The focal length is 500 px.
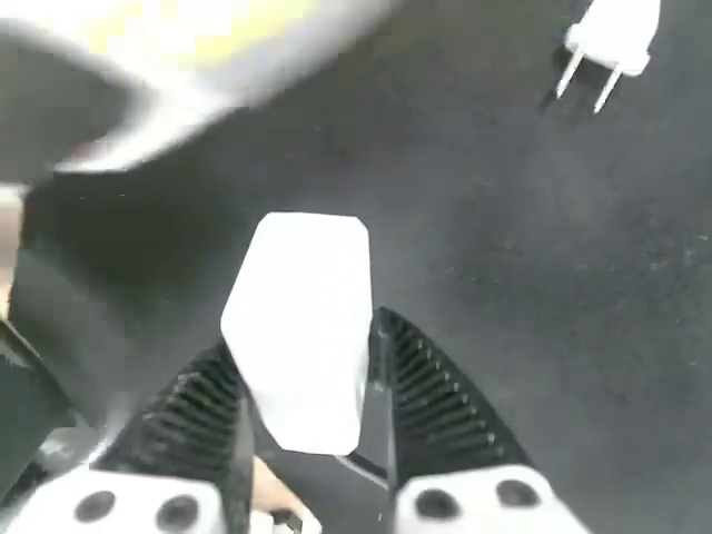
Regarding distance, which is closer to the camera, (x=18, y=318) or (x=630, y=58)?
(x=630, y=58)

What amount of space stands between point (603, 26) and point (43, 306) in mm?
237

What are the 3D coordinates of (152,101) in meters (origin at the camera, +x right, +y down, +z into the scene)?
(-0.069, -0.055, 0.177)

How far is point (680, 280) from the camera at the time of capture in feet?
0.657

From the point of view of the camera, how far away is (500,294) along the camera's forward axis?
208 mm

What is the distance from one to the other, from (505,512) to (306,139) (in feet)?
0.459

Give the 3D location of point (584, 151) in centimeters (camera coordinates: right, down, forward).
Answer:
(8.3, -3.8, 17.9)

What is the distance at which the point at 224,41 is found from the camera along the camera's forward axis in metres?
0.167

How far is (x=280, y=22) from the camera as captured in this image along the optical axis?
164mm

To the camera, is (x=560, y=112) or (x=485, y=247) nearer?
(x=560, y=112)

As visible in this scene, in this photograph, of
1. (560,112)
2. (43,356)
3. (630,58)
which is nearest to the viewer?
(630,58)

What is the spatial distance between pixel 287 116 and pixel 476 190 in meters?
0.074

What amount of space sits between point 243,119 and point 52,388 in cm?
16.2

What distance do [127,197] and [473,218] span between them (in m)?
0.133

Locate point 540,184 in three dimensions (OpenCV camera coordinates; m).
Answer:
(0.069, -0.028, 0.185)

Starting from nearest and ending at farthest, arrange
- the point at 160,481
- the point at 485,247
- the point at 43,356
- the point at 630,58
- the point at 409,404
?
the point at 160,481
the point at 409,404
the point at 630,58
the point at 485,247
the point at 43,356

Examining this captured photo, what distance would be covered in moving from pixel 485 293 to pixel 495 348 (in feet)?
0.096

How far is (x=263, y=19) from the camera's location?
163 millimetres

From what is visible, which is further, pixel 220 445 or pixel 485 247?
pixel 485 247

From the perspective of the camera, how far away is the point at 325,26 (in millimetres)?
164

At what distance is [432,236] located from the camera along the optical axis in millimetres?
197

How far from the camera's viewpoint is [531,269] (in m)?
0.201

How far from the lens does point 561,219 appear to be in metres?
0.191
